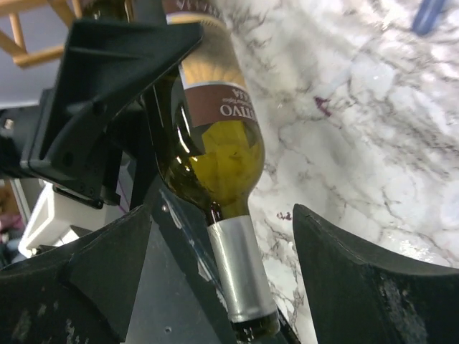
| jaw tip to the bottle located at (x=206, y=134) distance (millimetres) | 46 |
